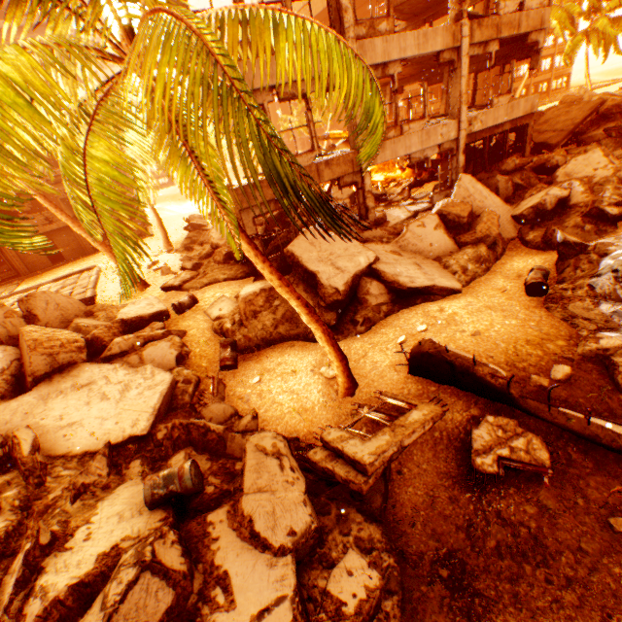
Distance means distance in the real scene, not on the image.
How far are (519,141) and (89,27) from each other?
60.7ft

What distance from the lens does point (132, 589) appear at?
146 inches

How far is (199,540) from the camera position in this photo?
4895 millimetres

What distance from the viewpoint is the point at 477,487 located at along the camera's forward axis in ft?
16.9

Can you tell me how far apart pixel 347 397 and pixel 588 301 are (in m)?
6.21

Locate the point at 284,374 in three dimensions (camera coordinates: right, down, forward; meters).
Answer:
(-0.74, 1.77, 8.65)

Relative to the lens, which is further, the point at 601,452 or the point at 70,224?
the point at 70,224

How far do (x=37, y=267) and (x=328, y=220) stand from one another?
33418 mm

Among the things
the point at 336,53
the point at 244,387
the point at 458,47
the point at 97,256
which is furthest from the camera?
the point at 97,256

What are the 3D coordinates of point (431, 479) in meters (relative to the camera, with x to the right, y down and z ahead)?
(2.13, 2.99, 5.51)

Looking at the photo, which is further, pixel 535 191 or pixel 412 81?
pixel 412 81

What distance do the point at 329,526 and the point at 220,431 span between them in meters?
3.06

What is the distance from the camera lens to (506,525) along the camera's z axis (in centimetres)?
463

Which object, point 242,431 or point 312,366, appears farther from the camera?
point 312,366

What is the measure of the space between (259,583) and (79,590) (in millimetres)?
2238

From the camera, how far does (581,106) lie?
16.4m

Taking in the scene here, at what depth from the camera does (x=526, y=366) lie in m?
6.65

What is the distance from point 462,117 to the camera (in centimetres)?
1261

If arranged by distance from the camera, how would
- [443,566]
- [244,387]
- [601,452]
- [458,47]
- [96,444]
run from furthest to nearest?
[458,47] > [244,387] > [96,444] > [601,452] > [443,566]

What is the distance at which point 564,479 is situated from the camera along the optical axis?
4941mm

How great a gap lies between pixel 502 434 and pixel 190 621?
5.47 m

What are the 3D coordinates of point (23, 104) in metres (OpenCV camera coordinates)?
(-2.70, -1.94, 2.93)

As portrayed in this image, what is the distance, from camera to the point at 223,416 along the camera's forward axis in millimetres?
7750
